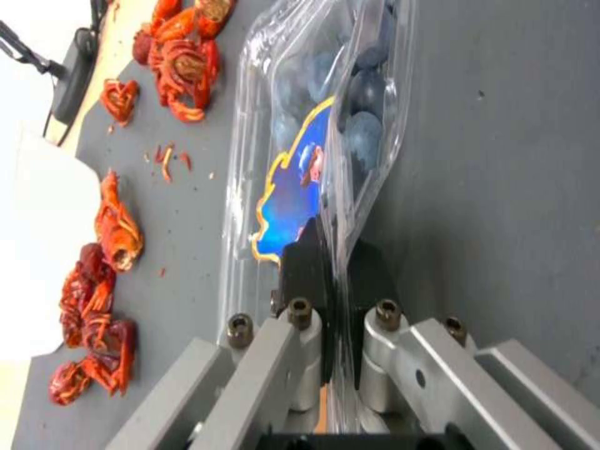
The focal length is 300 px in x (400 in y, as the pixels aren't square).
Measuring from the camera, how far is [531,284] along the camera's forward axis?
10.3cm

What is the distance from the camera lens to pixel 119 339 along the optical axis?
256 mm

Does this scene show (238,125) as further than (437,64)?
Yes

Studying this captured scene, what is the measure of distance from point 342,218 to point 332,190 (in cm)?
1.0

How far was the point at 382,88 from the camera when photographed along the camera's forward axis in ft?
0.437

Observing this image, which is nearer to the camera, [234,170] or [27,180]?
[234,170]

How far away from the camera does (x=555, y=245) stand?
10.1 centimetres

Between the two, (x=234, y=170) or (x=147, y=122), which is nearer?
(x=234, y=170)

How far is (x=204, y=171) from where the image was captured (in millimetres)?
243

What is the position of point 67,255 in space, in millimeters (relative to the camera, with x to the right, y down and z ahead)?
(-258, 25, 332)

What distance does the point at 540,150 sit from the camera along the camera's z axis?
0.354 ft

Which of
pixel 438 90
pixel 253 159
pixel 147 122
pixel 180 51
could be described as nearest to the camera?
pixel 438 90

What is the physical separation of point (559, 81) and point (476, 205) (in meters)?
0.042

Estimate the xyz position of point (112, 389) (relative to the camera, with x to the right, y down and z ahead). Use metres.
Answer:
(-0.152, 0.098, 0.242)

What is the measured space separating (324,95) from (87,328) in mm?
262

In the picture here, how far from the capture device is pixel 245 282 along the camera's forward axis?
0.617 ft

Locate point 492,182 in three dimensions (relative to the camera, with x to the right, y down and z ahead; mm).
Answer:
(74, -12, 116)

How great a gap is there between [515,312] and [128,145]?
0.386 metres

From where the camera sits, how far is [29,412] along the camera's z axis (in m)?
0.406

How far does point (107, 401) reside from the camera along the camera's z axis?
0.273 metres

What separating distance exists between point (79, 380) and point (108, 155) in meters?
0.210

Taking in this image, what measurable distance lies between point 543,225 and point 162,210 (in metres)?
0.270

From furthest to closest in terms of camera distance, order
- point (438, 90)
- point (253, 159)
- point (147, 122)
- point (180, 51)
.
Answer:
point (147, 122), point (180, 51), point (253, 159), point (438, 90)
